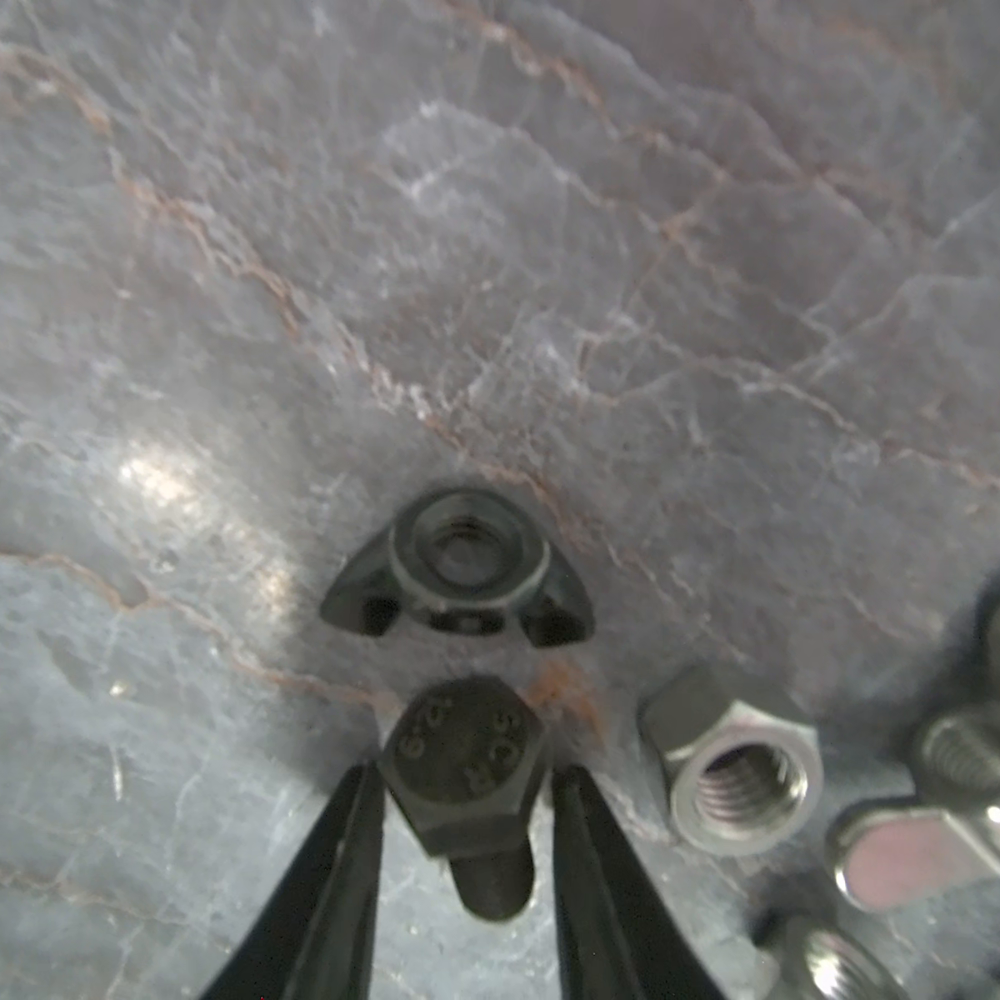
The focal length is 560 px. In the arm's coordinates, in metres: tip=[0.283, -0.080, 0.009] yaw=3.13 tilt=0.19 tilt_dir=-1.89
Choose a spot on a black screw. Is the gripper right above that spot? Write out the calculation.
Black screw: pixel (468, 813)
Spot straight below the gripper: (459, 802)
Error right in the picture: about 0.000 m
Error up in the picture: about 0.012 m
Picture right, in the arm's axes = (cos(yaw), sin(yaw)) = (cos(3.13), sin(3.13)) = (-1.000, 0.012)
Picture up, in the arm's axes = (-sin(yaw), cos(yaw)) = (-0.012, -1.000)
Move = error right * picture right + error up * picture up = 0.000 * (-1.000, 0.012) + 0.012 * (-0.012, -1.000) = (0.000, -0.012) m
Target = tip + move = (0.283, -0.080) + (0.000, -0.012) = (0.283, -0.092) m
Distance to move = sqrt(0.000^2 + (-0.012)^2) = 0.012 m
Lined up (within 0.02 m)? 0.012 < 0.02, so yes
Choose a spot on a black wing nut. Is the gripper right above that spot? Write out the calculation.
Black wing nut: pixel (456, 572)
Spot straight below the gripper: (459, 802)
Error right in the picture: about -0.002 m
Error up in the picture: about 0.045 m
Picture right, in the arm's axes = (cos(yaw), sin(yaw)) = (cos(3.13), sin(3.13)) = (-1.000, 0.012)
Picture up, in the arm's axes = (-sin(yaw), cos(yaw)) = (-0.012, -1.000)
Move = error right * picture right + error up * picture up = -0.002 * (-1.000, 0.012) + 0.045 * (-0.012, -1.000) = (0.001, -0.045) m
Target = tip + move = (0.283, -0.080) + (0.001, -0.045) = (0.284, -0.125) m
Distance to move = sqrt(0.001^2 + (-0.045)^2) = 0.045 m
Lined up (within 0.02 m)? 0.045 >= 0.02, so no
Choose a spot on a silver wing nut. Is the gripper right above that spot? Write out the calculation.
Silver wing nut: pixel (985, 796)
Spot straight below the gripper: (459, 802)
Error right in the picture: about 0.078 m
Error up in the picture: about 0.010 m
Picture right, in the arm's axes = (cos(yaw), sin(yaw)) = (cos(3.13), sin(3.13)) = (-1.000, 0.012)
Picture up, in the arm's axes = (-sin(yaw), cos(yaw)) = (-0.012, -1.000)
Move = error right * picture right + error up * picture up = 0.078 * (-1.000, 0.012) + 0.010 * (-0.012, -1.000) = (-0.078, -0.009) m
Target = tip + move = (0.283, -0.080) + (-0.078, -0.009) = (0.205, -0.089) m
Distance to move = sqrt((-0.078)^2 + (-0.009)^2) = 0.079 m
Lined up (within 0.02 m)? 0.079 >= 0.02, so no
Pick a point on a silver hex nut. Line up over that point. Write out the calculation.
Silver hex nut: pixel (737, 779)
Spot straight below the gripper: (459, 802)
Error right in the picture: about 0.044 m
Error up in the picture: about 0.009 m
Picture right, in the arm's axes = (cos(yaw), sin(yaw)) = (cos(3.13), sin(3.13)) = (-1.000, 0.012)
Picture up, in the arm's axes = (-sin(yaw), cos(yaw)) = (-0.012, -1.000)
Move = error right * picture right + error up * picture up = 0.044 * (-1.000, 0.012) + 0.009 * (-0.012, -1.000) = (-0.044, -0.008) m
Target = tip + move = (0.283, -0.080) + (-0.044, -0.008) = (0.239, -0.088) m
Distance to move = sqrt((-0.044)^2 + (-0.008)^2) = 0.045 m
Lined up before the move (within 0.02 m)? 0.045 >= 0.02, so no
